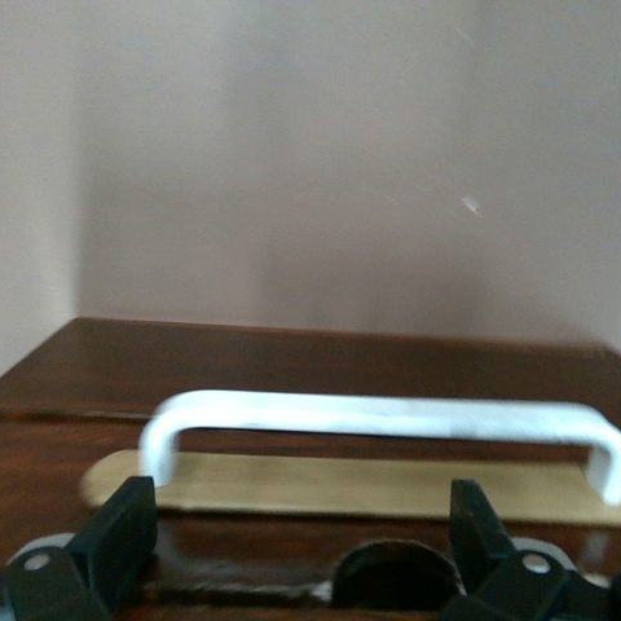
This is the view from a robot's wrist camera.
Q1. What's the gripper-frame vertical offset between the gripper's line and the white U-shaped bar handle @ 387,421? I need it in cm. Count up as positive.
A1. +2.8

Q2. Side offset from my fingertips to the white U-shaped bar handle @ 387,421? I need it in cm. Use signs: + is right.
A2. +2.8

Q3. what's the side-to-side gap from the fingers to the drawer @ 370,485
I need it in cm. Count right as positive.
A3. +2.3

Q4. What distance along the pointing axis separates the jaws from the drawer @ 370,485? I need it in cm.
A4. 1.6

